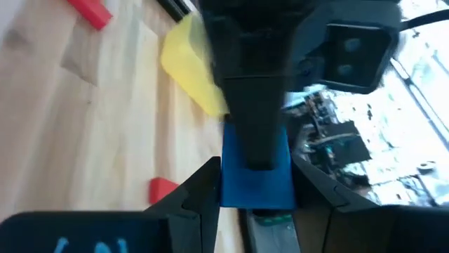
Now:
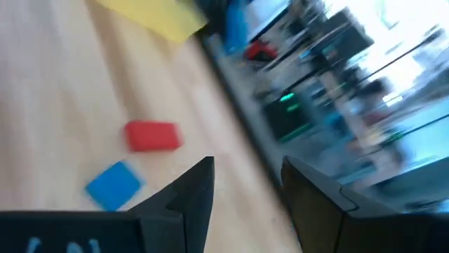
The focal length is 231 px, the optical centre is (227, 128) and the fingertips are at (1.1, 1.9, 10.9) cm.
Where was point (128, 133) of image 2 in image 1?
[152, 187]
